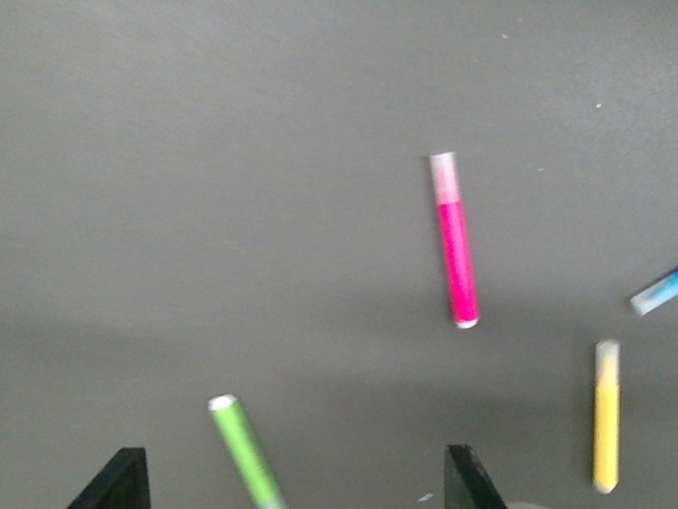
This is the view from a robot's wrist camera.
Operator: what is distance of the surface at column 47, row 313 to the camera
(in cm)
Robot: 39.7 cm
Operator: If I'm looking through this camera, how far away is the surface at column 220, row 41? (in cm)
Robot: 36.3 cm
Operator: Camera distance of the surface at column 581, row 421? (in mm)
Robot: 424 mm
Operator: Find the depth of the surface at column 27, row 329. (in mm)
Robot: 399 mm
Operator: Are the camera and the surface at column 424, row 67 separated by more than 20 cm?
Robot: Yes
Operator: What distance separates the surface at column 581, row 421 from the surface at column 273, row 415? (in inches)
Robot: 10.1 in
